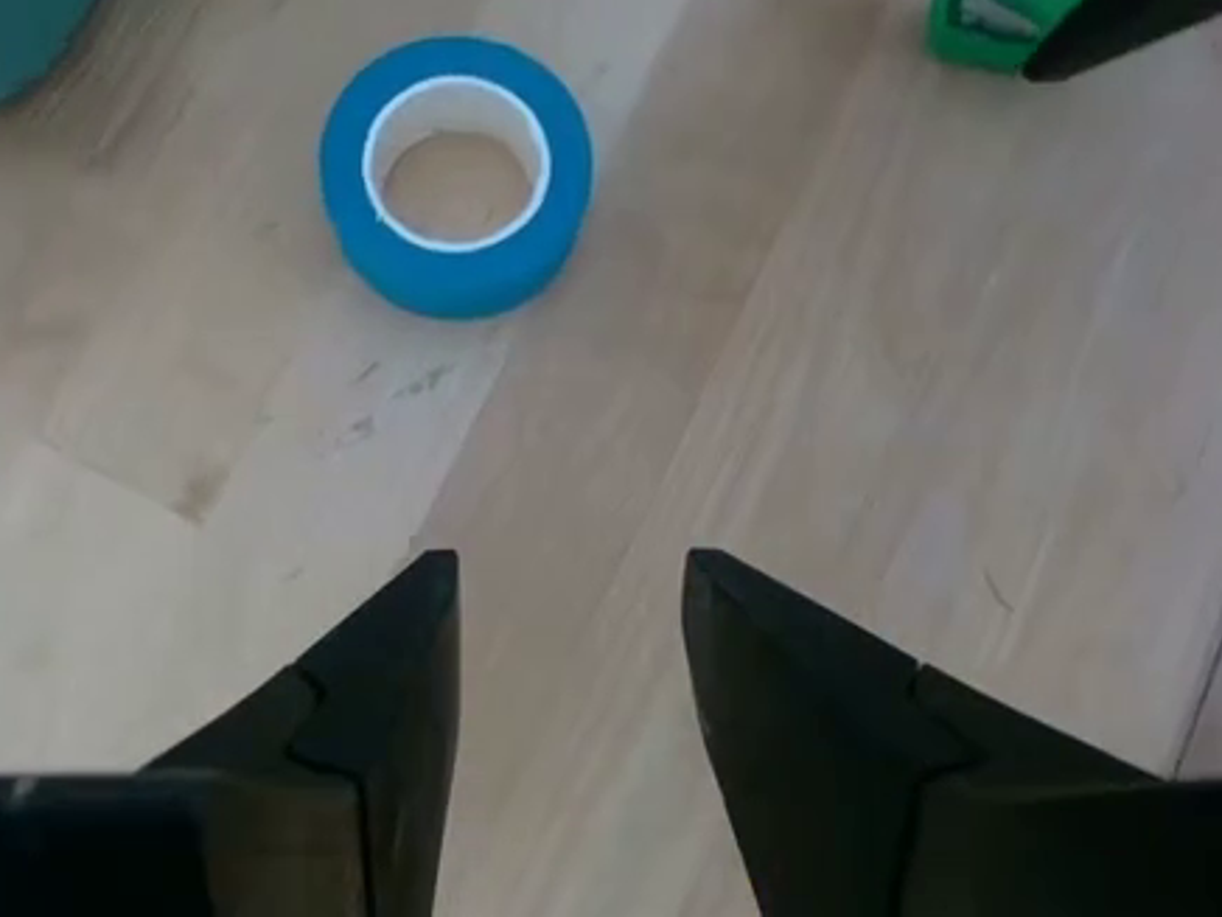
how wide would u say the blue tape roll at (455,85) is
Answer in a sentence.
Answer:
From the image, the width of the blue tape roll at (455,85) is estimated at 2.4 in.
